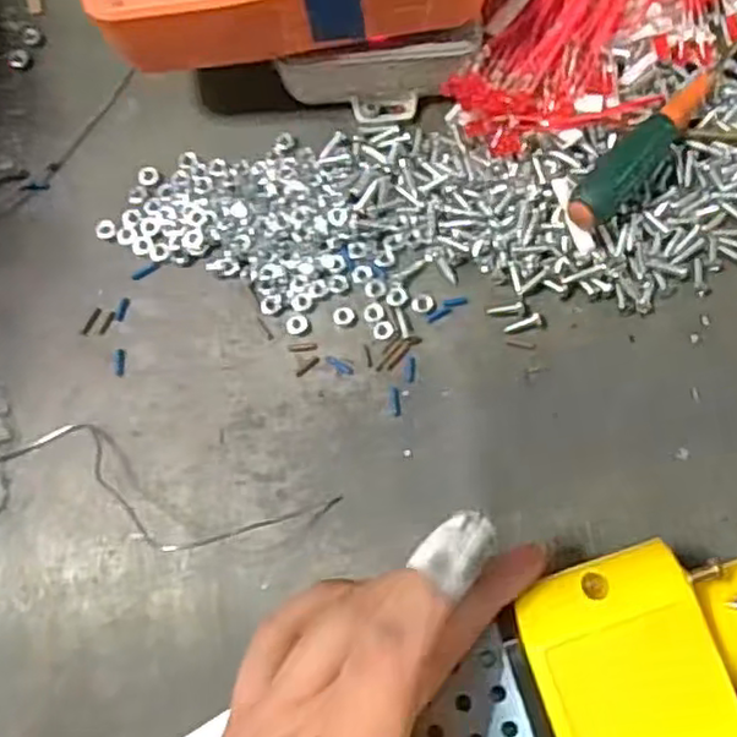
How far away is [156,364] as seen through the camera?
0.295 meters

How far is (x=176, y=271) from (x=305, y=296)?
0.162 ft

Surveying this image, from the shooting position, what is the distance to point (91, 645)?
26.8 cm

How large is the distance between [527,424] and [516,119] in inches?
4.32

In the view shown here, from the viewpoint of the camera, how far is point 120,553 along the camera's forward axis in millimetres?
274

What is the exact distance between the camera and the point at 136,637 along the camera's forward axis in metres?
0.267

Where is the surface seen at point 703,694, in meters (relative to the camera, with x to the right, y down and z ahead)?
(0.087, 0.085, 0.197)

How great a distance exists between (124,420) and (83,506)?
3.2 centimetres

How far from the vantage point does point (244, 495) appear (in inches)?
10.80

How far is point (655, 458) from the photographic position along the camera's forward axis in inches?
10.33

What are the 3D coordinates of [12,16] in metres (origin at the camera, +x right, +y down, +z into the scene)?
(-0.141, -0.141, 0.336)

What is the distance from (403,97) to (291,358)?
10.7 cm

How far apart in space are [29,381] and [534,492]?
0.184m

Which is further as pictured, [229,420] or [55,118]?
[55,118]

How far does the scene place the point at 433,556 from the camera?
0.195 metres

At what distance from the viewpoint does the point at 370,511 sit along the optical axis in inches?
10.59

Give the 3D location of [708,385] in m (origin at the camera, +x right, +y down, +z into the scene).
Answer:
(0.118, 0.006, 0.265)

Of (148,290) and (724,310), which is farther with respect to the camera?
(148,290)

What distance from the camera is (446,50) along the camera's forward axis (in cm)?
28.0

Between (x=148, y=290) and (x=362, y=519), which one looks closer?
(x=362, y=519)

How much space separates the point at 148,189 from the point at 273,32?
80 millimetres
